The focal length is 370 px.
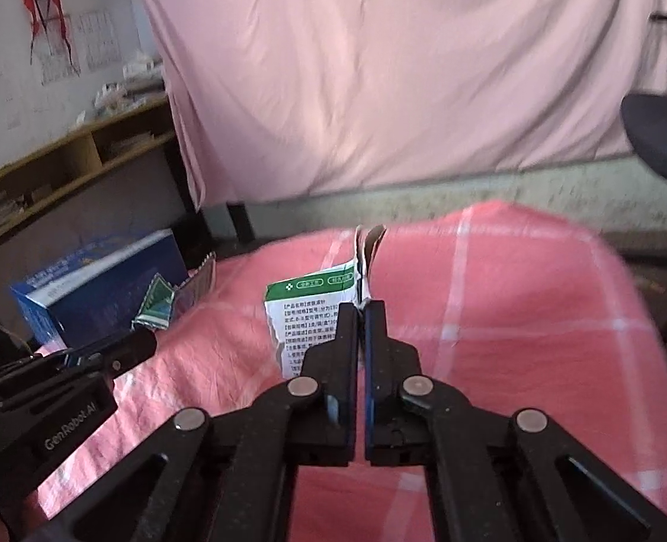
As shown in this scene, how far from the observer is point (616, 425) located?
0.12 m

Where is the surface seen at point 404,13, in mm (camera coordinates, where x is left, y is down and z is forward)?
(-191, -717, 823)

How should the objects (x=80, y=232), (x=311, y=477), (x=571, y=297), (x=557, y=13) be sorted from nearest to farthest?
(x=311, y=477) < (x=571, y=297) < (x=557, y=13) < (x=80, y=232)

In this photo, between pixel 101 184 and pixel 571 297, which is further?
pixel 101 184

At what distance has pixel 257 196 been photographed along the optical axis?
4.485 ft

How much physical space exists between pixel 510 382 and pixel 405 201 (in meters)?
1.11

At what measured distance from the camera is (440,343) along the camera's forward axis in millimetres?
201

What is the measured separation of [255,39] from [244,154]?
424mm

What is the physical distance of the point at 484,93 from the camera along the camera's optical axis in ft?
2.84

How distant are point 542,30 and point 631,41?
10.49 inches

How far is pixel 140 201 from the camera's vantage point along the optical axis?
1.42m

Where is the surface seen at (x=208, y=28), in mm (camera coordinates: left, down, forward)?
(466, -839, 1030)

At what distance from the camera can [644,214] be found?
870 millimetres

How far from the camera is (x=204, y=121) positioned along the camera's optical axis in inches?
47.90

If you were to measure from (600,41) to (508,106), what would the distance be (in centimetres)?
34.6

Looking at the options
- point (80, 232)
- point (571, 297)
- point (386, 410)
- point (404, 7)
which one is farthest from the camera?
point (80, 232)

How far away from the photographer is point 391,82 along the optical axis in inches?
37.79

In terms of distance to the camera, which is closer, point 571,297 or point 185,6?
point 571,297

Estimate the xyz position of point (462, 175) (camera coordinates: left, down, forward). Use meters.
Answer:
(-0.403, -0.293, 1.060)

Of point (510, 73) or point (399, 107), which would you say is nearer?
point (510, 73)

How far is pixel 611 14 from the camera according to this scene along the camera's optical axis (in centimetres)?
55.3

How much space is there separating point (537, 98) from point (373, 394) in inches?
40.26

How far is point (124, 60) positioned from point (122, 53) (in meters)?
0.04
